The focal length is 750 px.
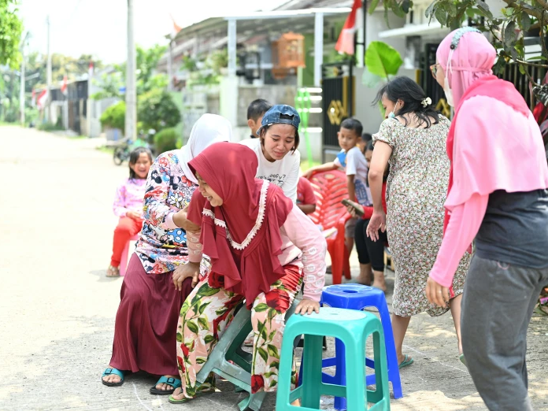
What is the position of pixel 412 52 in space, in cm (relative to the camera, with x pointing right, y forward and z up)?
(242, 1308, 268)

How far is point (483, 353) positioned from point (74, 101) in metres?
55.9

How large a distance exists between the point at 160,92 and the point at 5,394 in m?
24.7

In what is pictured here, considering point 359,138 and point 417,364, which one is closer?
point 417,364

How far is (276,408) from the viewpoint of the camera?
12.0 feet

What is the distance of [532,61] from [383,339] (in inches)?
176

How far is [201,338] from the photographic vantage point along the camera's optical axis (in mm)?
4090

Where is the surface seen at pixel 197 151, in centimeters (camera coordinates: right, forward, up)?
(-47, 460, 33)

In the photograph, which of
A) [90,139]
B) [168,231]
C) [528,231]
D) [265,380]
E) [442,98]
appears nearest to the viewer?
[528,231]

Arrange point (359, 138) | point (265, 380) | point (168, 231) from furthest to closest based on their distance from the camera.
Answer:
1. point (359, 138)
2. point (168, 231)
3. point (265, 380)

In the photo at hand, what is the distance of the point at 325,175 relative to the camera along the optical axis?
24.9ft

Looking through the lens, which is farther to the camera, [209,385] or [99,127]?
[99,127]

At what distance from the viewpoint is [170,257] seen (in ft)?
15.3

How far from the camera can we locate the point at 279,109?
4.43 meters

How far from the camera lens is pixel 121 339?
177 inches

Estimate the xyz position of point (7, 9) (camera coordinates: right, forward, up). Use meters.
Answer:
(-4.22, 11.96, 3.10)

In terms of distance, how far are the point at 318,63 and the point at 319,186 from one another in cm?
1228

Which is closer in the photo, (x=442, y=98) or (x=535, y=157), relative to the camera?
(x=535, y=157)

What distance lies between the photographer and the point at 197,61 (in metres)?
25.2

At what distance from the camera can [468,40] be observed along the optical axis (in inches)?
124

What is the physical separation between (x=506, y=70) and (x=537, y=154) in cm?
511

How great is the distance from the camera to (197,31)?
2323cm

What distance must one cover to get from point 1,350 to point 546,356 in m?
3.63
